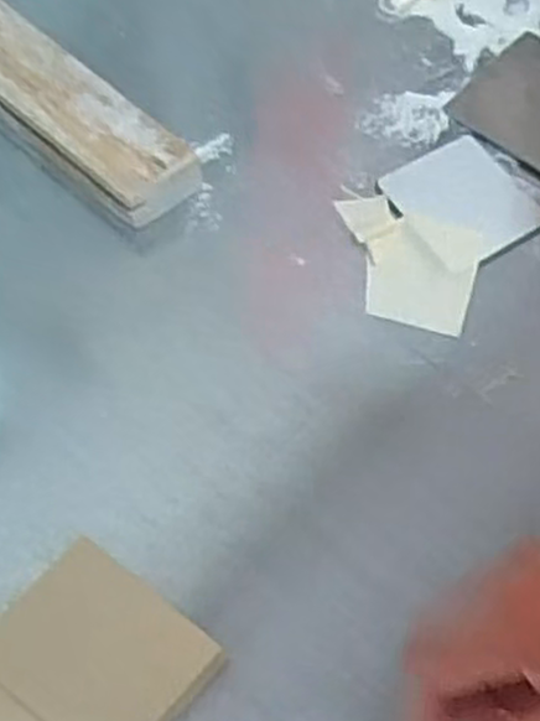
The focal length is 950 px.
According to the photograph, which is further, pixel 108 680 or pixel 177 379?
pixel 177 379

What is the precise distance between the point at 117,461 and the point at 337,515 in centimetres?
12.0

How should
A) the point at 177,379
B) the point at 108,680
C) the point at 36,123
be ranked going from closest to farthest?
the point at 108,680 < the point at 177,379 < the point at 36,123

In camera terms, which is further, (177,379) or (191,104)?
(191,104)

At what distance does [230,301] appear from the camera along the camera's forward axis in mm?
562

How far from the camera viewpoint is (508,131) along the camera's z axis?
0.626m

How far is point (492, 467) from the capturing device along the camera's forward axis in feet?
1.640

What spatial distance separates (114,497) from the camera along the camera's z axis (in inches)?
19.69

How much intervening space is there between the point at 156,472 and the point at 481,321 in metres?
0.205

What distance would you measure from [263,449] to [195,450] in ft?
0.119

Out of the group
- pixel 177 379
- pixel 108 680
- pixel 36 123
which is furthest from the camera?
pixel 36 123

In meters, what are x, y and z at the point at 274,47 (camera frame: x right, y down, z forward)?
(0.005, -0.208, 0.670)

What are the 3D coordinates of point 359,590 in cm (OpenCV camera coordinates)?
(4.5, 11.7, 47.1)

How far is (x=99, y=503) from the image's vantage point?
49.9cm

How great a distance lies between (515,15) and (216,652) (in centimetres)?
50.1

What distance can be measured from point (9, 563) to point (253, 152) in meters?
0.293

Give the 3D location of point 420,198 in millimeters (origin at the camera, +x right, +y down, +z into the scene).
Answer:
(94, -98, 592)

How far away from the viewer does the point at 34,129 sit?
603 mm

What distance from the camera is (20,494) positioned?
50.0 cm

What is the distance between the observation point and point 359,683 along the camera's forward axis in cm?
45.0

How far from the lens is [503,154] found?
24.28 inches

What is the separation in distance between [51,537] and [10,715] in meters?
0.094

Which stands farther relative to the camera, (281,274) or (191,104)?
(191,104)
